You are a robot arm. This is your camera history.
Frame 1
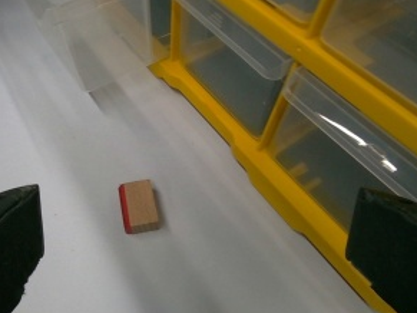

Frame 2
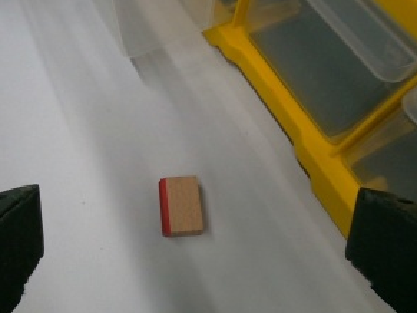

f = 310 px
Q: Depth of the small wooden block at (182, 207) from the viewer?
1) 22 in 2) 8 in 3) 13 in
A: 2)
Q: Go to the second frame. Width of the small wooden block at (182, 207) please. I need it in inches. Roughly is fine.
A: 1 in
